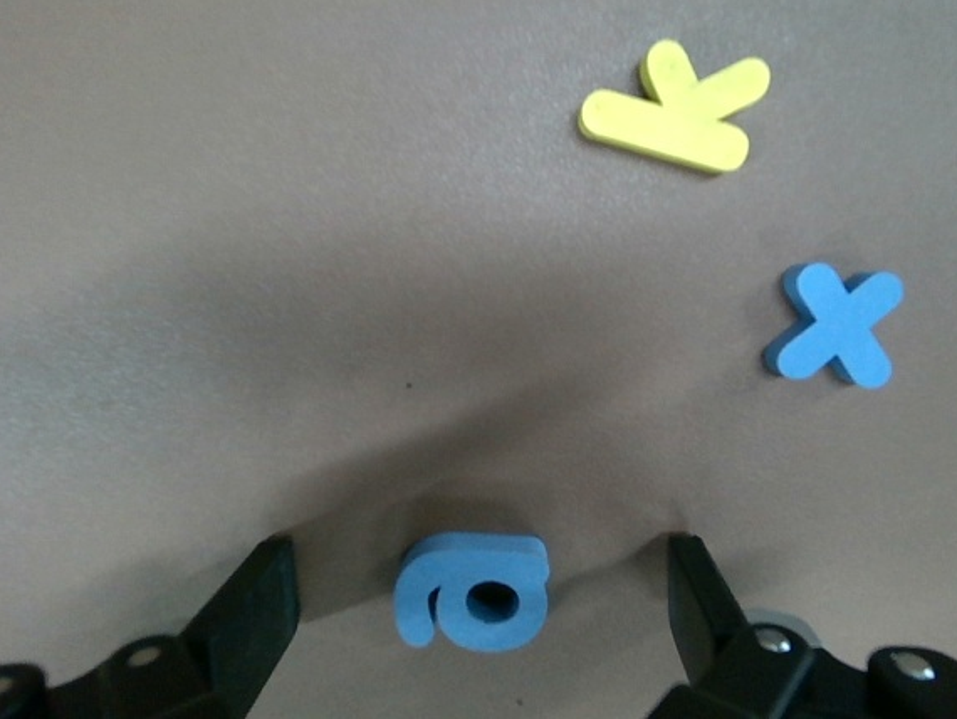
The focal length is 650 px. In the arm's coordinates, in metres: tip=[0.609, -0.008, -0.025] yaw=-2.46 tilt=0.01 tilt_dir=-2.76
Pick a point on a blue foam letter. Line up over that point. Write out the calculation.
Blue foam letter: at (472, 592)
Going straight down, the gripper lands at: (482, 555)
Offset right in the picture: about -0.001 m
Offset up in the picture: about 0.001 m
Picture right, in the arm's axes = (cos(yaw), sin(yaw)) = (cos(-2.46), sin(-2.46)) = (-0.777, -0.630)
Picture up, in the arm's axes = (-sin(yaw), cos(yaw)) = (0.630, -0.777)
Move = offset right * picture right + offset up * picture up = -0.001 * (-0.777, -0.630) + 0.001 * (0.630, -0.777) = (0.001, 0.000) m
Target = tip + move = (0.609, -0.008) + (0.001, 0.000) = (0.610, -0.008) m
Length of the move = sqrt(0.001^2 + 0.000^2) = 0.001 m
Lined up before the move (within 0.02 m)? 0.001 < 0.02, so yes
